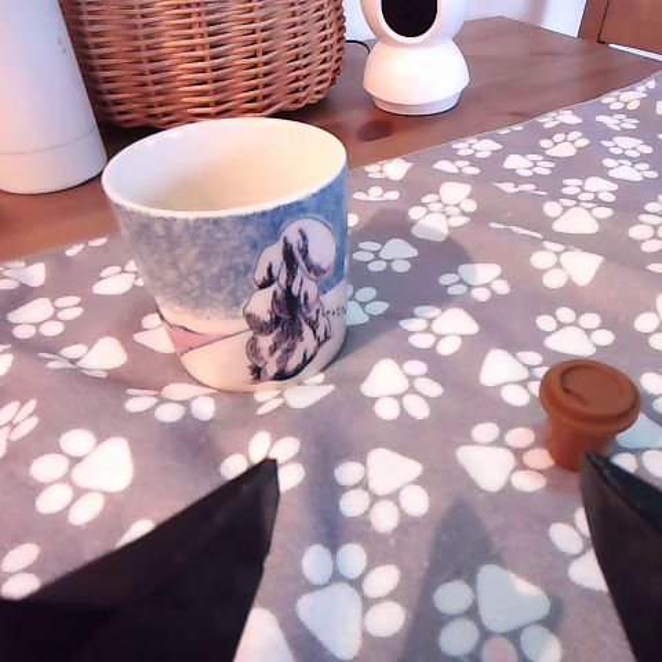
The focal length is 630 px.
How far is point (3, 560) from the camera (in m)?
0.184
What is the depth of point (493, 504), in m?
0.196
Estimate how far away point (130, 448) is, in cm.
21.1
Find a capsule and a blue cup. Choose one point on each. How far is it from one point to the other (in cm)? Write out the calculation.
Capsule: pixel (588, 410), depth ~ 18.5 cm
Blue cup: pixel (232, 247), depth ~ 18.9 cm
Difference in the image plane ~ 11.6 cm
Depth difference = 18.9 - 18.5 = 0.4 cm
Straight-line distance = sqrt(difference in the image plane**2 + depth difference**2) = sqrt(11.6**2 + 0.4**2) = 11.6 cm
